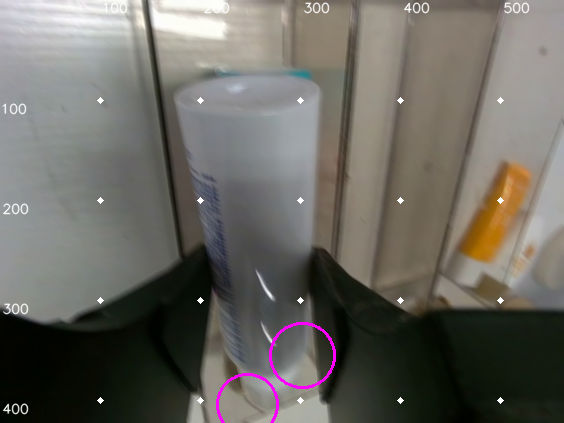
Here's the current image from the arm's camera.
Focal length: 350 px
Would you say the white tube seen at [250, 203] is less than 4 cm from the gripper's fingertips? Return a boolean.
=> False
